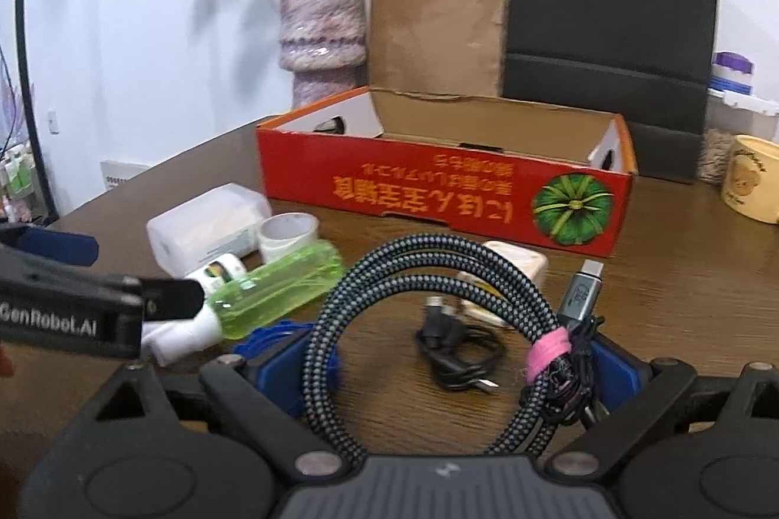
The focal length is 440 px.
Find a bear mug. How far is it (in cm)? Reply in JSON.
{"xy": [763, 175], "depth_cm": 38.3}
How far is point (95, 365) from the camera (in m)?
0.19
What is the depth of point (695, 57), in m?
0.42
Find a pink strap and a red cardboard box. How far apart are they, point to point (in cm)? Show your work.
Pink strap: pixel (554, 345), depth ≈ 12.7 cm
Red cardboard box: pixel (505, 169), depth ≈ 31.6 cm
Difference in the image plane ≈ 8.0 cm
Depth difference = 31.6 − 12.7 = 18.9 cm
Straight-line distance = √(difference in the image plane² + depth difference²) = √(8.0² + 18.9²) = 20.5 cm
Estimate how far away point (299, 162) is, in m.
0.37
